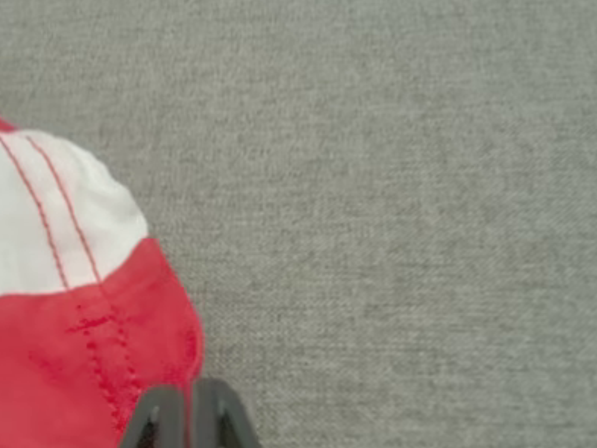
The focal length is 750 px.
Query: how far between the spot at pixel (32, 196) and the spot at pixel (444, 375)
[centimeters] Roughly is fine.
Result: About 8 centimeters.
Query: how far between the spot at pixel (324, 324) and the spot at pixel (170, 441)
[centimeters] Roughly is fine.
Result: About 6 centimeters.
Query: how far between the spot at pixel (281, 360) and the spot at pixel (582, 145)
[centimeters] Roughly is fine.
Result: About 9 centimeters.
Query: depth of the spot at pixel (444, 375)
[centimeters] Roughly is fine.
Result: The spot at pixel (444, 375) sits about 14 centimeters away.
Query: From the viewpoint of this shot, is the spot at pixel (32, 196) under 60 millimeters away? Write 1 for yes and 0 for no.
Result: 0
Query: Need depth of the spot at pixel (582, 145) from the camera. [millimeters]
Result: 184 millimeters.
